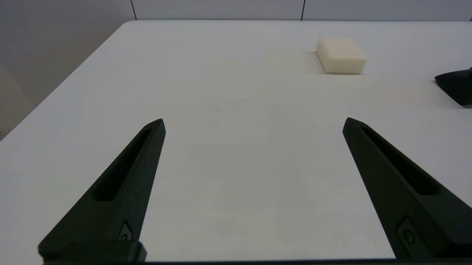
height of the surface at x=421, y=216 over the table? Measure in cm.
Its height is 12.7 cm.
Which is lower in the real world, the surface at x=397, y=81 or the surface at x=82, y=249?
It's the surface at x=397, y=81.
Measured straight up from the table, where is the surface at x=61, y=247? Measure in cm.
Its height is 13.1 cm.
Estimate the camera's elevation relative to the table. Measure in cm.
It's 19.3 cm up.
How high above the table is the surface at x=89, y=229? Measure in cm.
Its height is 13.0 cm.
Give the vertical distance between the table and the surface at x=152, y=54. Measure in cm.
It's 0.0 cm up.
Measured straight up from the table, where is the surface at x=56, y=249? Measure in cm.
It's 13.1 cm up.
